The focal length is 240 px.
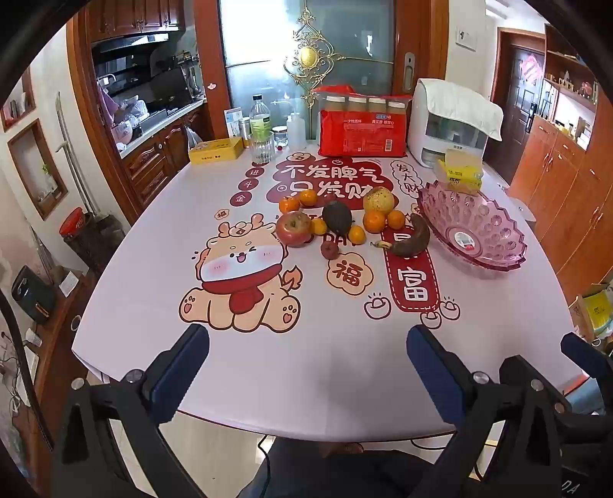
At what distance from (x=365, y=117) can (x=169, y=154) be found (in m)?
1.596

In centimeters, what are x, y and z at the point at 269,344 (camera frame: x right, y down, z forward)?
(-5.2, 12.2, 32.3)

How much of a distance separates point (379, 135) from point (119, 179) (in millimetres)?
1345

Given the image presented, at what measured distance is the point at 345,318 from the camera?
34.6 cm

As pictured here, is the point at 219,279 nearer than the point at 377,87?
Yes

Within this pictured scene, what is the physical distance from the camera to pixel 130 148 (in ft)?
3.437

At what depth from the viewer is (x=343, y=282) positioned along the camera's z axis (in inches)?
15.28

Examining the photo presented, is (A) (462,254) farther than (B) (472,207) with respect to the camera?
No

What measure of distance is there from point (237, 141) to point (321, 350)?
0.716 m

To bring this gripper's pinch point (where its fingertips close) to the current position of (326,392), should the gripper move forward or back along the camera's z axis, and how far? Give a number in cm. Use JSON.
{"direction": "forward", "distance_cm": 14.4}

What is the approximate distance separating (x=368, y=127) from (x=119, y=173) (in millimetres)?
1311

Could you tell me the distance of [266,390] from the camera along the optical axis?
279mm

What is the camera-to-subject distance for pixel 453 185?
0.473m

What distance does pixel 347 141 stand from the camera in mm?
643

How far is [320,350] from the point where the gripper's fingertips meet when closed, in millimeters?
207

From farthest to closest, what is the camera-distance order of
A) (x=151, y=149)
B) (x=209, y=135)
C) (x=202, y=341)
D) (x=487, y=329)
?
(x=209, y=135) → (x=151, y=149) → (x=487, y=329) → (x=202, y=341)

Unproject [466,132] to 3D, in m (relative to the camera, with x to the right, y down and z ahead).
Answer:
(0.507, -0.400, 0.533)

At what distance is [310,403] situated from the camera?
0.873ft

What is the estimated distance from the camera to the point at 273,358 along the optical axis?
308 millimetres

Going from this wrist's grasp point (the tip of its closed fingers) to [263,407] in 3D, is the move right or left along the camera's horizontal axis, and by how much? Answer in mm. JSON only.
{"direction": "left", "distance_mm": 55}

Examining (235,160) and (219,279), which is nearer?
(219,279)

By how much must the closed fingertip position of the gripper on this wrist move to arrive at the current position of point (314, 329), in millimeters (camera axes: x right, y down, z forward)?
(14, 67, 205)

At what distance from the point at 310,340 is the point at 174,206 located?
20.00 inches

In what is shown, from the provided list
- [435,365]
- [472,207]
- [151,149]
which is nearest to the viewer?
[435,365]

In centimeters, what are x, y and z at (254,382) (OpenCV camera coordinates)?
(-6.8, 16.7, 28.6)

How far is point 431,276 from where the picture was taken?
38.6cm

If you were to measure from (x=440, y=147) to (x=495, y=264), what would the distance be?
0.420 m
